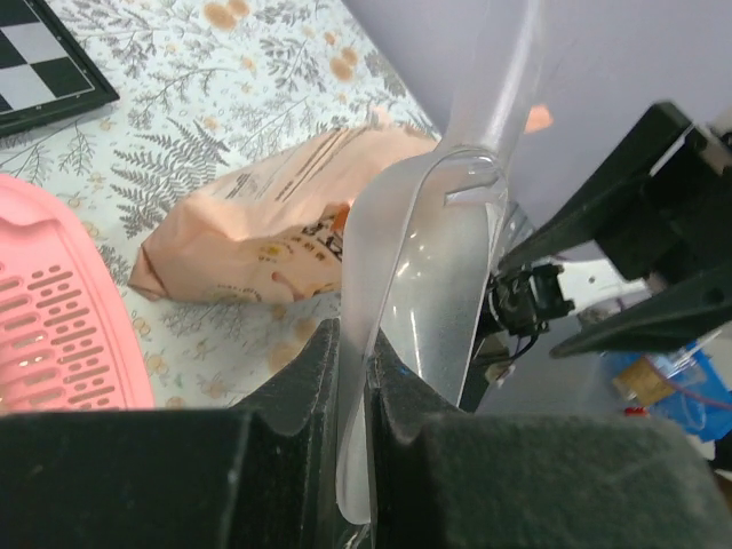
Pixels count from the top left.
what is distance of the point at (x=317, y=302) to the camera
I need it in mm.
Close to 508 millimeters.
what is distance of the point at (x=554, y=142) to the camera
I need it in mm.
Close to 722 millimeters.
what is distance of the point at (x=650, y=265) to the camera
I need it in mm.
Close to 269 millimeters.
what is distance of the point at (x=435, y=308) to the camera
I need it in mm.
Close to 168 millimeters.
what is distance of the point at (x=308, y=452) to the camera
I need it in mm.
Close to 66 millimeters.
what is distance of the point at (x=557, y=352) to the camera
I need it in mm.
Close to 250 millimeters.
